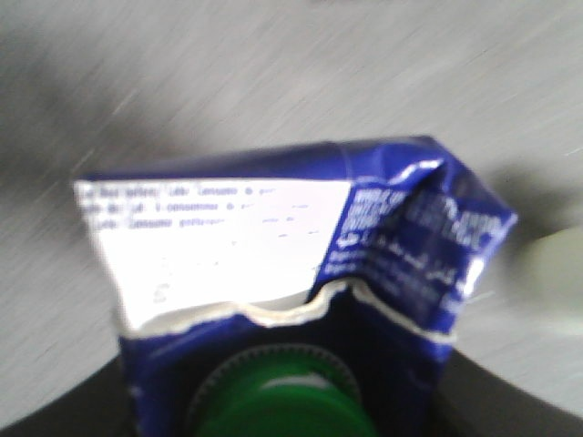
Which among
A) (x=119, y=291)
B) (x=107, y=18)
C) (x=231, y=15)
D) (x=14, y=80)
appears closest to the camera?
(x=119, y=291)

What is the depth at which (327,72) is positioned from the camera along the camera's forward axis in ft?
1.20

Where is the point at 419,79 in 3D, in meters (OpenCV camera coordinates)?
(0.110, -0.103, 0.389)

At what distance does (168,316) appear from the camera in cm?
6.5

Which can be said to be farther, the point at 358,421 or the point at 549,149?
the point at 549,149

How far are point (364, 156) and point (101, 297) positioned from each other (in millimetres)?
265

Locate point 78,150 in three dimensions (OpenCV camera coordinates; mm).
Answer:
(-144, -32, 303)

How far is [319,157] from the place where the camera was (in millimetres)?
66

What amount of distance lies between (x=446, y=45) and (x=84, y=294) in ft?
1.17

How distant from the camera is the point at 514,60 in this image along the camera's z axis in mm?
416

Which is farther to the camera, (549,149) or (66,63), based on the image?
(549,149)

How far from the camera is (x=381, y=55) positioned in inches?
15.09

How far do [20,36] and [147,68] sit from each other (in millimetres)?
84

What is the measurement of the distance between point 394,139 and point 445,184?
1.1cm

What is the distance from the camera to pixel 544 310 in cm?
36.2

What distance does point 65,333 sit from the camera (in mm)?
278

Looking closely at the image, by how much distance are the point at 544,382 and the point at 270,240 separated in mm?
374

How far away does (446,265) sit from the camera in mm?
67

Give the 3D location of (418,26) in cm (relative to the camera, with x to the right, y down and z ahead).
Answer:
(11.2, -15.2, 39.9)

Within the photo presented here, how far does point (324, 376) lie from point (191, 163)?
41 mm

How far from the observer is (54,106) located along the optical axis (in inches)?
12.00

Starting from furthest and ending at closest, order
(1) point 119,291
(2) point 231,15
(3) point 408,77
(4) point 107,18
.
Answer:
(3) point 408,77
(2) point 231,15
(4) point 107,18
(1) point 119,291
